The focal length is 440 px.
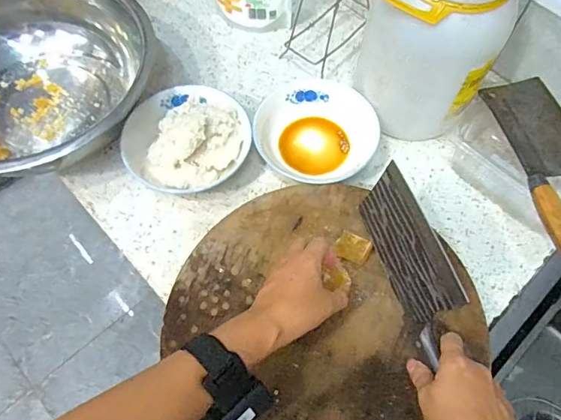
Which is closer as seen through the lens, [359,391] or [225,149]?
[359,391]

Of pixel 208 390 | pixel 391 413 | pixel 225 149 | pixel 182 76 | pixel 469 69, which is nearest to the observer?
pixel 208 390

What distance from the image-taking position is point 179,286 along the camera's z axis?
53.1 centimetres

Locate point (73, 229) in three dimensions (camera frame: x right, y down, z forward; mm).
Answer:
(-673, 63, 1485)

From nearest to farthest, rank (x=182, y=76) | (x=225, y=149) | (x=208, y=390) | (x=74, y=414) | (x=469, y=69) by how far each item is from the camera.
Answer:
(x=74, y=414) < (x=208, y=390) < (x=469, y=69) < (x=225, y=149) < (x=182, y=76)

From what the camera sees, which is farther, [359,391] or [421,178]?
[421,178]

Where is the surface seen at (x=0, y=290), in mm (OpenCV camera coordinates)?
(-848, 245, 1390)

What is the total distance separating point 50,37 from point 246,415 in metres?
0.635

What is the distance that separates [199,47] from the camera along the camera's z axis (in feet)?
2.522

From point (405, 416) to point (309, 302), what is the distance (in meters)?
0.170

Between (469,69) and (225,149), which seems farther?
(225,149)

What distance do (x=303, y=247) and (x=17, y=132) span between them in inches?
19.68

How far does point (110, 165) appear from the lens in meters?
0.660

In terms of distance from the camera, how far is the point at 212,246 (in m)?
0.552

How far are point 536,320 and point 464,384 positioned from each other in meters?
0.303

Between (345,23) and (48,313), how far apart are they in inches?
46.50

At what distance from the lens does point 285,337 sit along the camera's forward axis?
1.321ft

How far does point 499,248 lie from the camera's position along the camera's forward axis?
60.3 cm

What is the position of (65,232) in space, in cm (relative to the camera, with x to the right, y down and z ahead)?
(-70.0, 7.2, 148.5)

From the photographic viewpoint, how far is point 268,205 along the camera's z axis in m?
0.577

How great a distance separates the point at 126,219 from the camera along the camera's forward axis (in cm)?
62.3

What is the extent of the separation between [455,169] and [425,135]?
0.069 metres

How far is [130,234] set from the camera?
61.1 cm
